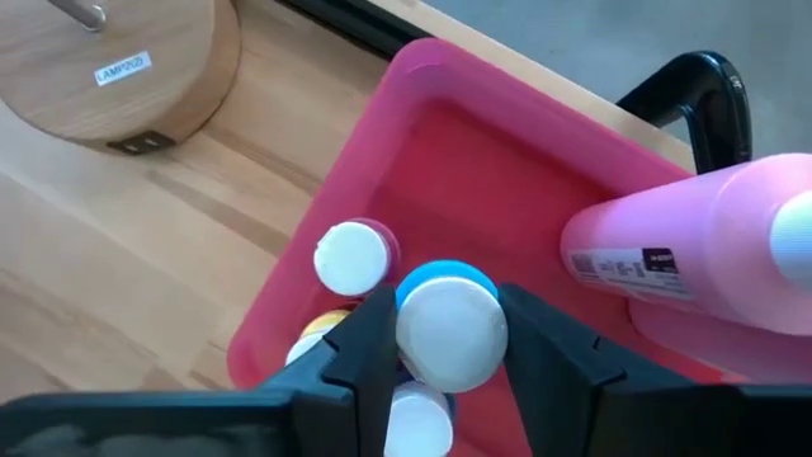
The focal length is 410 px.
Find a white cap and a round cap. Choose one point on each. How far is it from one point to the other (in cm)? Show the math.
White cap: pixel (350, 255), depth ≈ 15.0 cm
Round cap: pixel (791, 232), depth ≈ 10.1 cm
Gap across the image ≈ 11.8 cm
Depth gap = 15.0 - 10.1 = 4.9 cm
Straight-line distance = √(gap across the image² + depth gap²) = √(11.8² + 4.9²) = 12.8 cm
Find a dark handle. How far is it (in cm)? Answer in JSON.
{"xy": [694, 89], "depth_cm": 22.0}
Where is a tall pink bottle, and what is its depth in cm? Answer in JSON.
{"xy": [694, 245], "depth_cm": 12.0}
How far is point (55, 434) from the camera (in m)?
0.034
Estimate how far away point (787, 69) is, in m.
1.119
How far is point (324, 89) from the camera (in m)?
0.259
